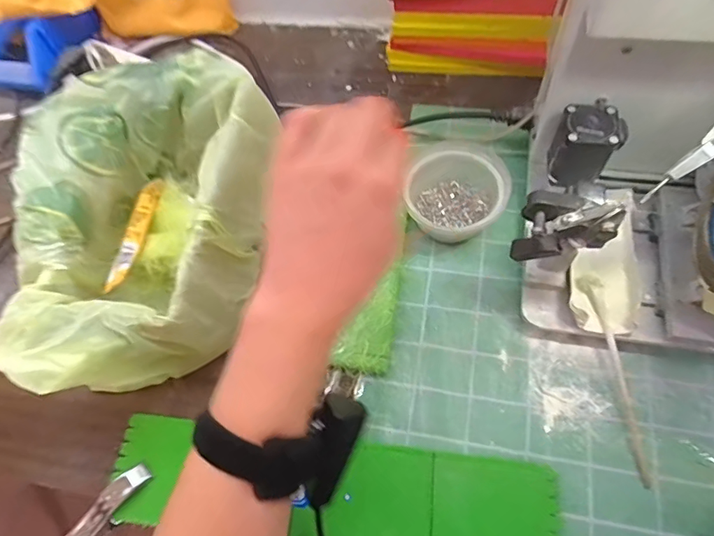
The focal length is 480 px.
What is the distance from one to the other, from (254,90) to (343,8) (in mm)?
249

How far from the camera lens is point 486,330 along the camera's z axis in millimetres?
432

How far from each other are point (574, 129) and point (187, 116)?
1.143 ft

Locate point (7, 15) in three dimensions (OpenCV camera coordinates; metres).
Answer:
(-0.420, -0.303, 0.576)

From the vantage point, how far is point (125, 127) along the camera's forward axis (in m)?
0.444

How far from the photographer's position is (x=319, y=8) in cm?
62.6

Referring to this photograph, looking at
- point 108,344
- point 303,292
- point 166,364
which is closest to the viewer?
point 303,292

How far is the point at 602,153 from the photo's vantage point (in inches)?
15.42

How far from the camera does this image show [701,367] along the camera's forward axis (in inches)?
15.86

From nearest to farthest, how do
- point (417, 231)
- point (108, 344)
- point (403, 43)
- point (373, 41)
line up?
point (108, 344) → point (417, 231) → point (403, 43) → point (373, 41)

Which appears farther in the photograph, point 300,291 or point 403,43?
point 403,43

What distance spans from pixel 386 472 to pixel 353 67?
0.466 m

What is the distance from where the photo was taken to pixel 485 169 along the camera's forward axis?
1.494 feet

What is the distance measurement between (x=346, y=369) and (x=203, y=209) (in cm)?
18.0

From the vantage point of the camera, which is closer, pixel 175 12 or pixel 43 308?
pixel 43 308

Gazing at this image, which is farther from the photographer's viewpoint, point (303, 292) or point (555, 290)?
point (555, 290)

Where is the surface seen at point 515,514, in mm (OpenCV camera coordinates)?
(117, 182, 354)

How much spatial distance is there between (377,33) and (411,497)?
54.5 centimetres

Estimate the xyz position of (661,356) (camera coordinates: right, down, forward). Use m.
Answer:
(0.259, 0.075, 0.407)

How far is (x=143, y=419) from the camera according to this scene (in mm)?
412

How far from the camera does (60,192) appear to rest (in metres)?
0.403

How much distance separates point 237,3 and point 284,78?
14.1 centimetres

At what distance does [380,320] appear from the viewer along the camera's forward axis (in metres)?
0.431
